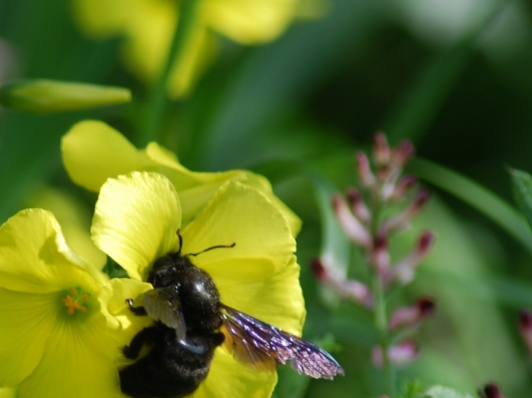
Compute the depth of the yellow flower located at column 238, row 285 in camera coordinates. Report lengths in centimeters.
About 22.2 cm from the camera.

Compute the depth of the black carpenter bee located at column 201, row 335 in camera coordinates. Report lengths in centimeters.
About 22.3 cm from the camera.

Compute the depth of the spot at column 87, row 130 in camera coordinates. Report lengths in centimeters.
About 22.4 cm from the camera.

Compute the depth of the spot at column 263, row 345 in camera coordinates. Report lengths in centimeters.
About 21.7 cm from the camera.

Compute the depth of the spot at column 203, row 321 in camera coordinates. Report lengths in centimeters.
About 22.3 cm from the camera.

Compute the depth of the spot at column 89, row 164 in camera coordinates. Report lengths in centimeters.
About 22.3 cm from the camera.

